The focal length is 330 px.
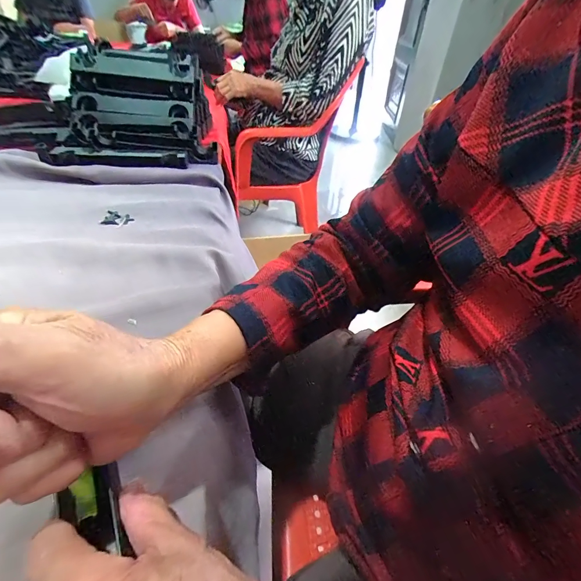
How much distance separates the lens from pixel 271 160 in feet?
3.243

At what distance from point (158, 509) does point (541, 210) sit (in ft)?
0.798

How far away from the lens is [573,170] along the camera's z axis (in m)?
0.151

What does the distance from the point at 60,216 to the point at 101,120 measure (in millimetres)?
229

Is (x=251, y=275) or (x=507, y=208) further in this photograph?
(x=251, y=275)

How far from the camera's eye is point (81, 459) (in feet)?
0.498

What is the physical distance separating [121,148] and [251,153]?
0.487m

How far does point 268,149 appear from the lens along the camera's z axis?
963 millimetres

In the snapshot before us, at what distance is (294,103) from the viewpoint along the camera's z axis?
0.900 metres

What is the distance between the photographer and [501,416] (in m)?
0.165

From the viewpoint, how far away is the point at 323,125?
3.046 ft

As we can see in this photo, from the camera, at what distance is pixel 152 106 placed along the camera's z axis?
0.558 metres

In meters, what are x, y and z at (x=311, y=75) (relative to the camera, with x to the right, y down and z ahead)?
(0.054, -0.566, 0.860)

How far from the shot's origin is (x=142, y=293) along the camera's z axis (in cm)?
31.5

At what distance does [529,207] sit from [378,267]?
4.79 inches

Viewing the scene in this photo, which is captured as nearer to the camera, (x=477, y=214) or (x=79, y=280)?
(x=477, y=214)

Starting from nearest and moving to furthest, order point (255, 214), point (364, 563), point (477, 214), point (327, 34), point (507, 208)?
point (507, 208)
point (477, 214)
point (364, 563)
point (327, 34)
point (255, 214)

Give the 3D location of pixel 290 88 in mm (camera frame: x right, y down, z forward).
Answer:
(-1, -559, 906)

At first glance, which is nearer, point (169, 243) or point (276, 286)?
point (276, 286)

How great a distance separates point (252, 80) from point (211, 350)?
3.363 feet

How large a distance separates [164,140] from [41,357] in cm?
49.7

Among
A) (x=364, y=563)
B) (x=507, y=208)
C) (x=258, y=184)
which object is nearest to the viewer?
(x=507, y=208)

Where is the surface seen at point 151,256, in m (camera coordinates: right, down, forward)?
(-0.152, -0.037, 0.357)
